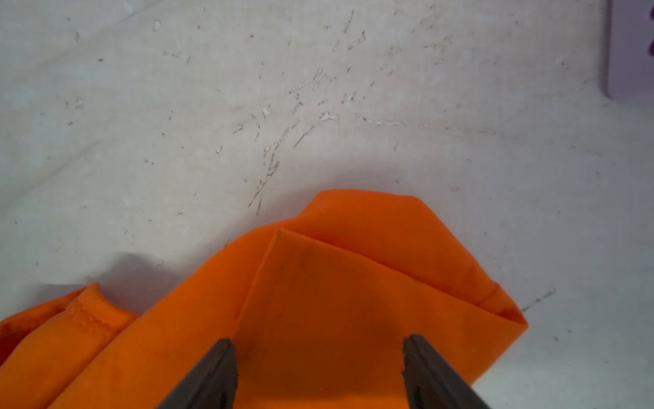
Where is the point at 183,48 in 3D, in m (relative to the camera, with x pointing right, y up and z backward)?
(-0.074, 0.075, -0.130)

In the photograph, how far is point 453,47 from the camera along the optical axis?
0.13 metres

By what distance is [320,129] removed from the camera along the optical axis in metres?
0.13

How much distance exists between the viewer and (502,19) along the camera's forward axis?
0.442 ft

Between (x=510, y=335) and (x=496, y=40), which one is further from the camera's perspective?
(x=496, y=40)

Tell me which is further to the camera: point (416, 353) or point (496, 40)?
point (496, 40)

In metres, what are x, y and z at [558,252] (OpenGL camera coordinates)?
(0.112, -0.022, -0.128)

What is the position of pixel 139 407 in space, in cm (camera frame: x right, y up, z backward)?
(-7.0, -7.0, -9.3)

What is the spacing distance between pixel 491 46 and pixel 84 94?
210 mm

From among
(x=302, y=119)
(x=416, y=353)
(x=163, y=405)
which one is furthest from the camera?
(x=302, y=119)

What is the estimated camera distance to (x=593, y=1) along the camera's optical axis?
0.447 feet

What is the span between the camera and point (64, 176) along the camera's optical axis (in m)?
0.12

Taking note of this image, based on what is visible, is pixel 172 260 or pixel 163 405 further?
pixel 172 260

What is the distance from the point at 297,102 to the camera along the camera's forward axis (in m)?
0.13

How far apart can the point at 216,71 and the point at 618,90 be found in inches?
7.64

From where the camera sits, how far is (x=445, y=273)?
0.351 ft

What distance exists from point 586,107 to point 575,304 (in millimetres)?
90

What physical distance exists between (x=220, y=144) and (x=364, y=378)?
11.7cm

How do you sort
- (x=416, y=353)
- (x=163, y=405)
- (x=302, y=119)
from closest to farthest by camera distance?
(x=163, y=405) < (x=416, y=353) < (x=302, y=119)

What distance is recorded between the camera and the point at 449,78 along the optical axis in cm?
13.2

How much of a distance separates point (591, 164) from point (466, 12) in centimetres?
9.4

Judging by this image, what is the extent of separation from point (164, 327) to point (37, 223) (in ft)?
0.31

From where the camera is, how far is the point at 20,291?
4.73 inches
